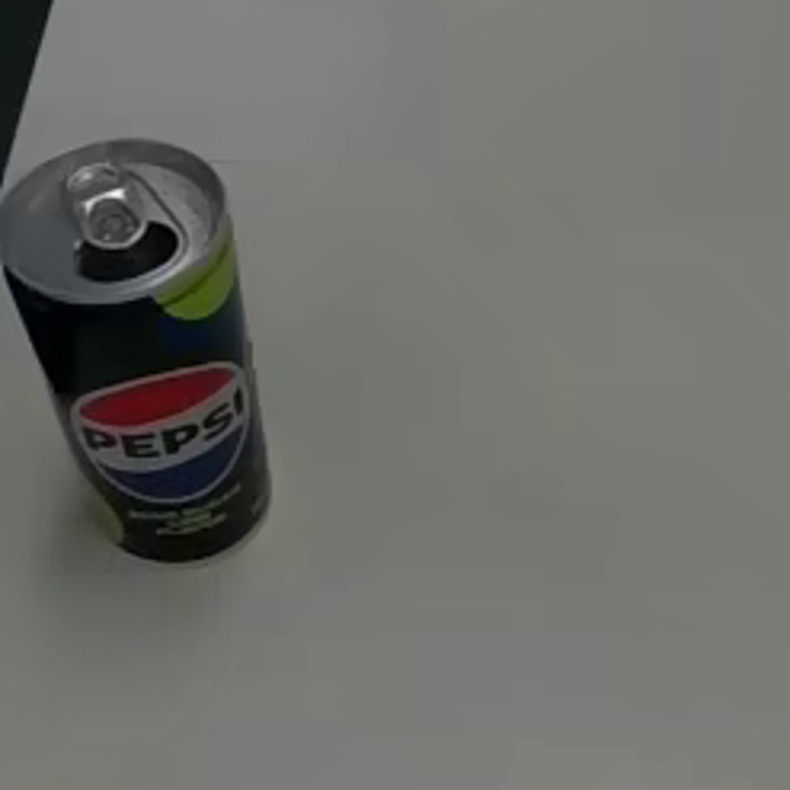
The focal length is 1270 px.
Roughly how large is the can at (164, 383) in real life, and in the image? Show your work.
True span ≈ 10.8 cm
Edge pixels: (87, 150), (220, 550)
Span in the image = √((220 - 87)² + (550 - 150)²) = 422 px
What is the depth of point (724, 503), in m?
0.35
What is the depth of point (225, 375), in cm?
29.4
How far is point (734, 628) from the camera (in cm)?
33.2
